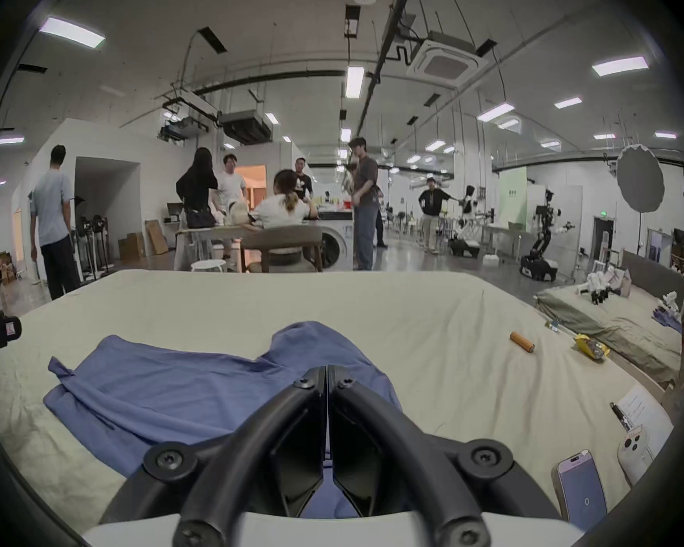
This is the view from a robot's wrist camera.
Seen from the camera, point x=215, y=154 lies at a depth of 5.5 m.
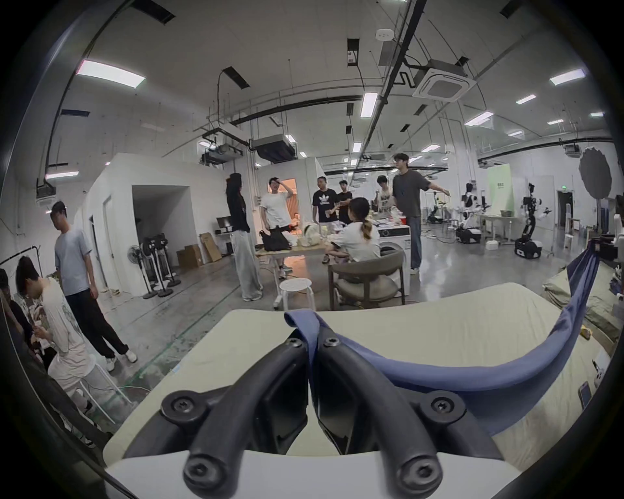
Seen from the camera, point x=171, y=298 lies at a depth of 2.6 m.
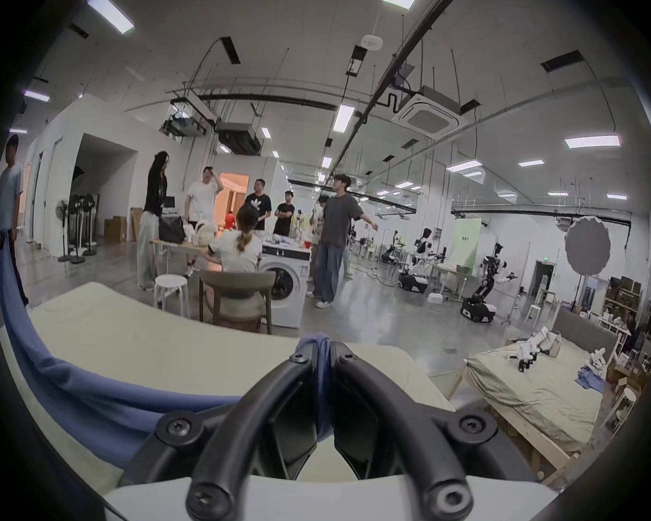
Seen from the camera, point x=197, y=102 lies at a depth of 2.9 m.
